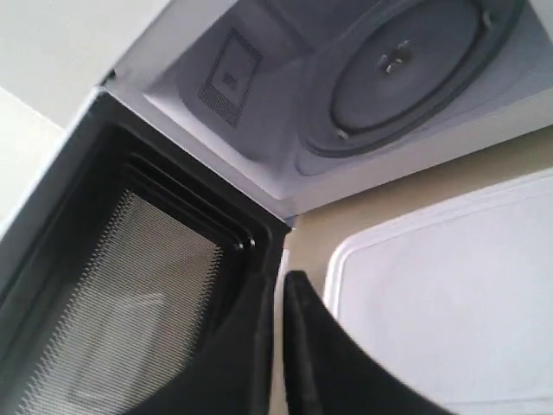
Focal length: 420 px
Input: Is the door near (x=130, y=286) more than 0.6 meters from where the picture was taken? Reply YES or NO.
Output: NO
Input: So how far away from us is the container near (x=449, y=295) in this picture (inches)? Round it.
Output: About 9 inches
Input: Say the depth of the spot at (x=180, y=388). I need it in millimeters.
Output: About 65 millimeters
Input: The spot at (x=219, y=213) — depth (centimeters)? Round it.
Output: About 42 centimeters
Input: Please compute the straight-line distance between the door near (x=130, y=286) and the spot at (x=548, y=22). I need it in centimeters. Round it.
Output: About 34 centimeters
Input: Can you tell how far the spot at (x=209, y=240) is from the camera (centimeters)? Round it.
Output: About 41 centimeters
